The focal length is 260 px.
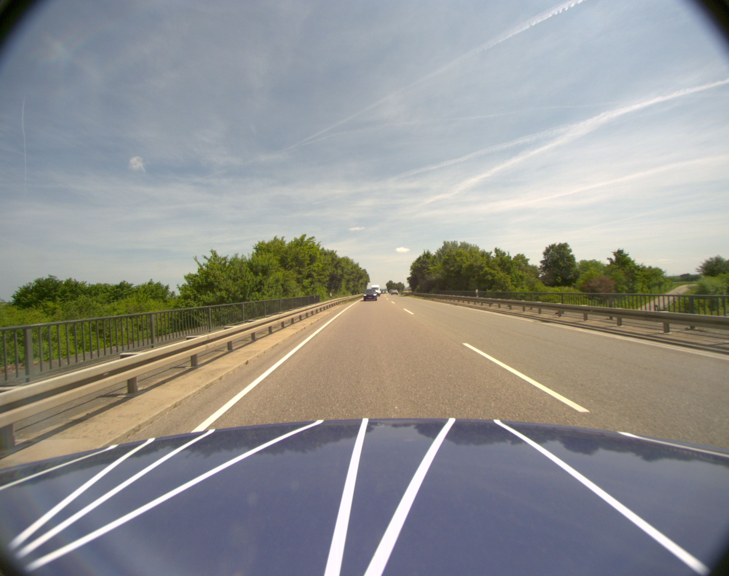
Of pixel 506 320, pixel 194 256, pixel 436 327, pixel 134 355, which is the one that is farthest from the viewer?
pixel 194 256

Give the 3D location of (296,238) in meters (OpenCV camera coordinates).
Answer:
(-8.53, -6.40, 31.49)

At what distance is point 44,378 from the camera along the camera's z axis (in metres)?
5.05

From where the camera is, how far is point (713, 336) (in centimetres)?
695

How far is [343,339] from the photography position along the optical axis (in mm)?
8535

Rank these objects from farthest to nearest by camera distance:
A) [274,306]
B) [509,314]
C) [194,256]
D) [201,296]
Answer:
[194,256]
[201,296]
[274,306]
[509,314]

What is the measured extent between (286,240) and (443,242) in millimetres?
31988

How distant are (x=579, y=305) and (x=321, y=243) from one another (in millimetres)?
26508

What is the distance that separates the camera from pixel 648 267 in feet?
214

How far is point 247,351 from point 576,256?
7415 centimetres

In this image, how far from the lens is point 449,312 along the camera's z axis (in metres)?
16.8

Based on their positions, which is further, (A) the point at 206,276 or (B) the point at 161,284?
(B) the point at 161,284

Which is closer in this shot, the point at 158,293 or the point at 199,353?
the point at 199,353

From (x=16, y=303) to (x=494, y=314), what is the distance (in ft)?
145

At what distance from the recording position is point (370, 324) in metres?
11.8

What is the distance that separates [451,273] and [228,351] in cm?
3298

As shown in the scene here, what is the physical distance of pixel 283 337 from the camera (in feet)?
29.2

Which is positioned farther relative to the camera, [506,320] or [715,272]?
[715,272]

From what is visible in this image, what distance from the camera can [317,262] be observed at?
103 feet

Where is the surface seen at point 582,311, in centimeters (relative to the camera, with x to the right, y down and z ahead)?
(808, 77, 954)

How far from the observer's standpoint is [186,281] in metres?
18.7

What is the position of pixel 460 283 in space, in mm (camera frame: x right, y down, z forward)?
(12553, -976, 34103)

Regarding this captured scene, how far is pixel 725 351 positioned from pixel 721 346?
638 mm
